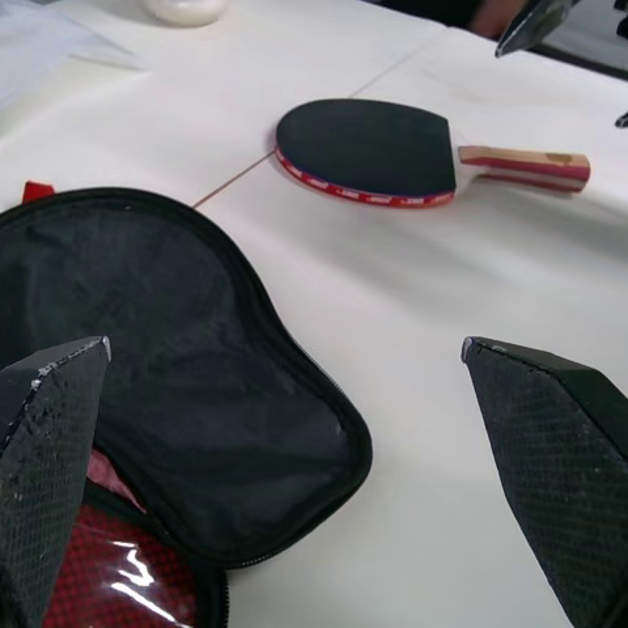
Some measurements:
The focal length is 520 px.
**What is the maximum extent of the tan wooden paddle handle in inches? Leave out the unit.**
3.5

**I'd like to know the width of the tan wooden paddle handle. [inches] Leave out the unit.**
1.0

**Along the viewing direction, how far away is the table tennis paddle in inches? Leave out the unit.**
16.2

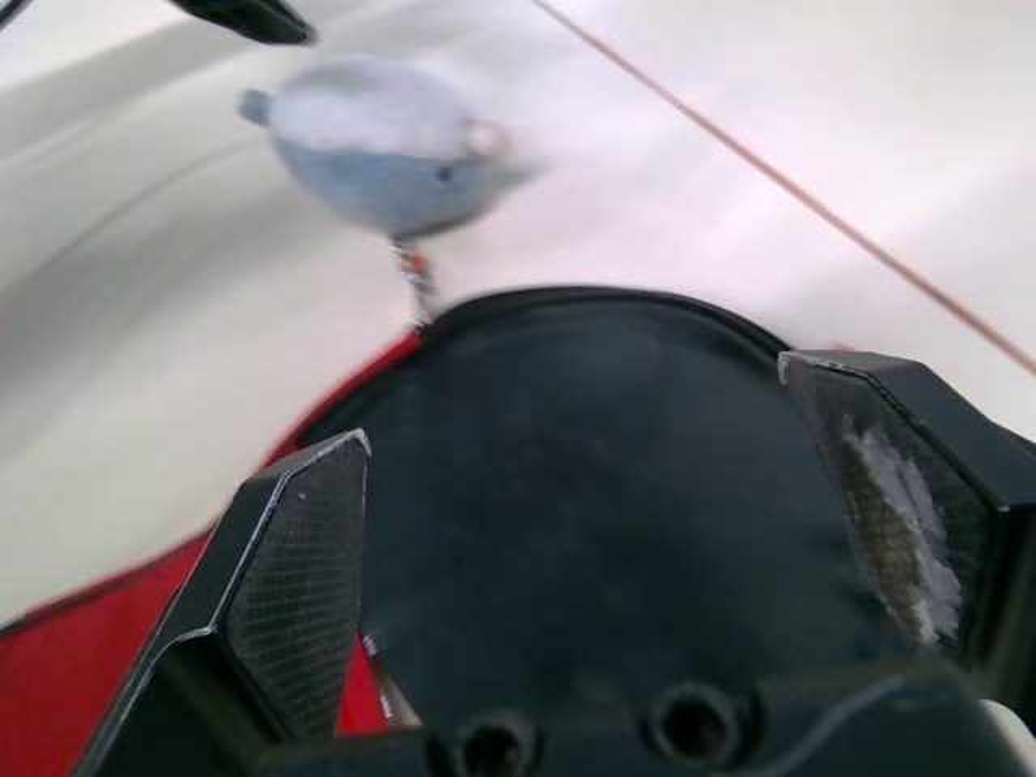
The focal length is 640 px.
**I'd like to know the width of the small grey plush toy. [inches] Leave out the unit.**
3.5

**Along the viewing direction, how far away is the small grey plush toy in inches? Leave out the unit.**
9.9

